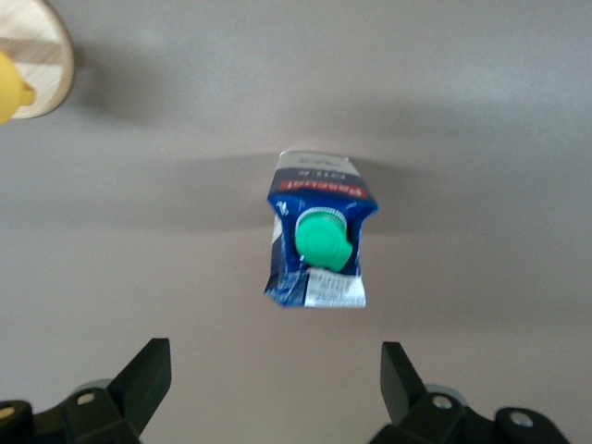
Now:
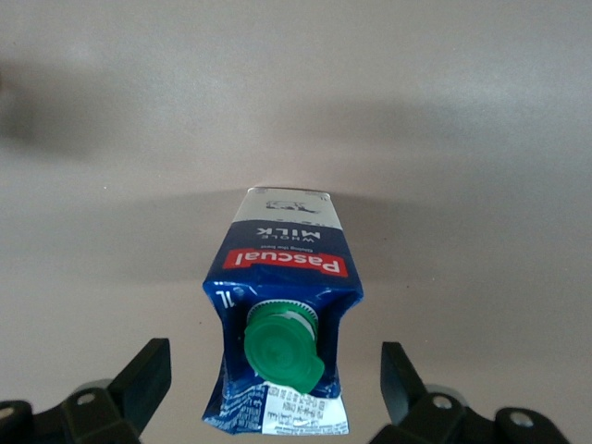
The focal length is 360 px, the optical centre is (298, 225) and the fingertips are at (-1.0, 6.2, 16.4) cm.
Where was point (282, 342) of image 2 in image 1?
[322, 235]
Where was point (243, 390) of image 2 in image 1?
[293, 274]
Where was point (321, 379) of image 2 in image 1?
[348, 261]
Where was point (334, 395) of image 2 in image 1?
[357, 275]
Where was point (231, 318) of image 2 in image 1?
[286, 223]
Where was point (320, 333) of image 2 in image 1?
[347, 235]
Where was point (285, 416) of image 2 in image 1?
[321, 292]
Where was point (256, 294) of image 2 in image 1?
[304, 206]
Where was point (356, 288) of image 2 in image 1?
[372, 204]
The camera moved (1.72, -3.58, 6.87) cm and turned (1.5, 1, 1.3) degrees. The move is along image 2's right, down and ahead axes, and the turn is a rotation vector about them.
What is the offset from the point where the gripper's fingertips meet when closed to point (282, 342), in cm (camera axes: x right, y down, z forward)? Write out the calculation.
In image 1: (322, 235)
Lens distortion: small
Corrected for the turn = (322, 235) rotated by (-1.5, -1, -1.3) degrees = (316, 244)
Shift in y = 244 - 342 = -98 px
Pixels from centre = 244 - 225 = 19 px
Depth = (focal length * move down - pixels from centre * move ahead) / shift = (360 * (-3.58) - 19 * 6.87) / (-98) = (-1288.8 - 130.53) / (-98) = -1419.33 / (-98) = 14.5 cm
Right of the camera = (x - centre x) * depth / focal length = (282 - 298) * 14.5 / 360 = -0.6 cm
Down from the camera = (y - centre y) * depth / focal length = (342 - 225) * 14.5 / 360 = 4.7 cm
From the fingertips = (right, down, depth) - fingertips = (-0.6, 4.7, 14.5) - (-1.0, 6.2, 16.4) = (0.4, -1.5, -1.9) cm
Between the fingers? maybe
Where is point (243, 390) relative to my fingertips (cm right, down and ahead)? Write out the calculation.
In image 1: (293, 274)
Lens distortion: small
Corrected for the turn = (293, 274) rotated by (-1.5, -1, -1.3) degrees = (288, 284)
Shift in y = 284 - 390 = -106 px
Pixels from centre = 284 - 225 = 59 px
Depth = (focal length * move down - pixels from centre * move ahead) / shift = (360 * (-3.58) - 59 * 6.87) / (-106) = (-1288.8 - 405.33) / (-106) = -1694.13 / (-106) = 16.0 cm
Right of the camera = (x - centre x) * depth / focal length = (243 - 298) * 16.0 / 360 = -2.4 cm
Down from the camera = (y - centre y) * depth / focal length = (390 - 225) * 16.0 / 360 = 7.3 cm
From the fingertips = (right, down, depth) - fingertips = (-2.4, 7.3, 16.0) - (-1.0, 6.2, 16.4) = (-1.4, 1.1, -0.4) cm
Between the fingers? maybe
